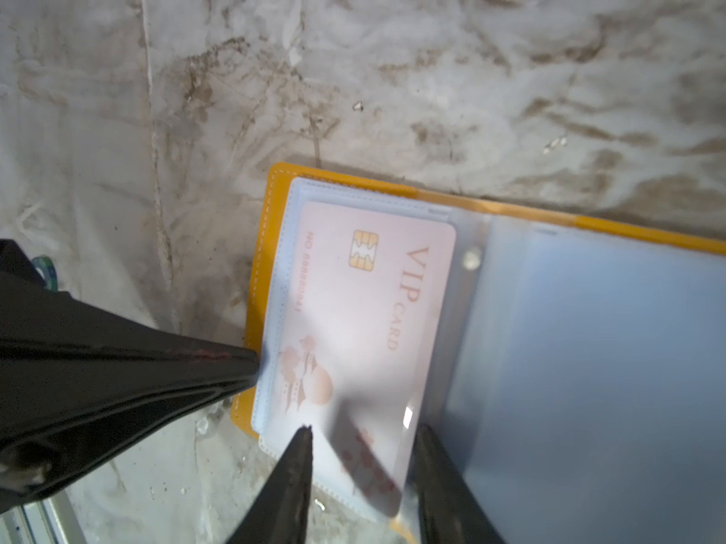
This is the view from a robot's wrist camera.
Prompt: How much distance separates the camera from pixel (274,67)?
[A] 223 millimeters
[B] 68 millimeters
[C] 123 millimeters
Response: C

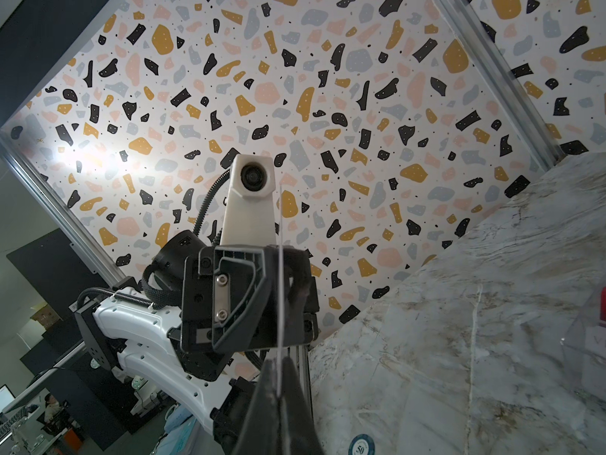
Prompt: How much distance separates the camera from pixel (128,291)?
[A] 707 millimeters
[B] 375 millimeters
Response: B

